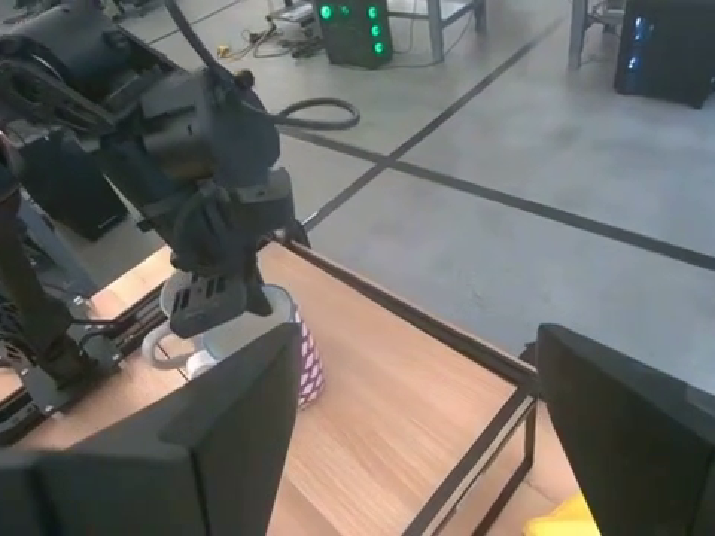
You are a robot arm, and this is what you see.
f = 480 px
Question: How far are the spot at <298, 180> and the spot at <431, 268> from each other, in feet? Format: JSON
Answer: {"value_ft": 3.1}

Question: How far are the spot at <410, 152> and the spot at <163, 276> from each other, in feet? Format: JSON
Answer: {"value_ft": 5.9}

Question: How far are the spot at <657, 149> and the spot at <690, 85> from each other, in feet? Format: JSON
Answer: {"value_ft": 1.4}

Question: Please identify which of the spot at <410, 152> and the spot at <163, 276> is nearest the camera. Format: JSON
Answer: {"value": "spot at <163, 276>"}

Question: Estimate the distance between the camera and the spot at <690, 85>. Answer in feet. Format: JSON
Answer: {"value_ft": 7.3}

Question: between the spot at <298, 180> and the spot at <338, 374> which is further from camera
Format: JSON
Answer: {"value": "spot at <298, 180>"}

Question: Please tell me the depth of the spot at <431, 268> as seen from the camera. Answer in feet. Format: JSON
Answer: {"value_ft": 6.2}

Question: What's the z-distance of the spot at <657, 149> from the camera, in feet? Format: JSON
Answer: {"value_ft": 7.0}

